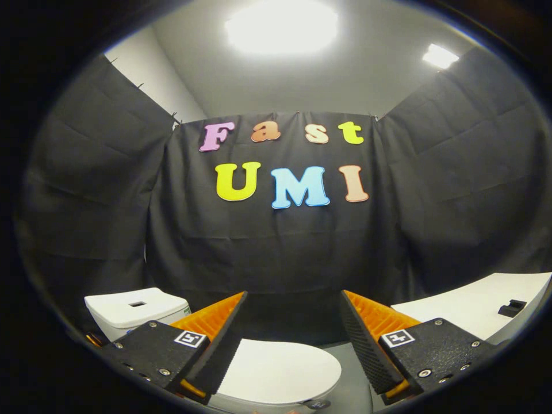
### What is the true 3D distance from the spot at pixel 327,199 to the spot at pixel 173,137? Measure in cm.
Estimated: 146.9cm.

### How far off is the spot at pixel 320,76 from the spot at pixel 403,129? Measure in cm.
Estimated: 171.6cm.

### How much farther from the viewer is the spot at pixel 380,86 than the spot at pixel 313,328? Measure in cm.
Depth difference is 96.1cm.

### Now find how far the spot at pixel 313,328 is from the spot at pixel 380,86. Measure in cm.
Roughly 331.0cm in a straight line.

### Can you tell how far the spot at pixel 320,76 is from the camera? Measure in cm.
That's 197.8cm.

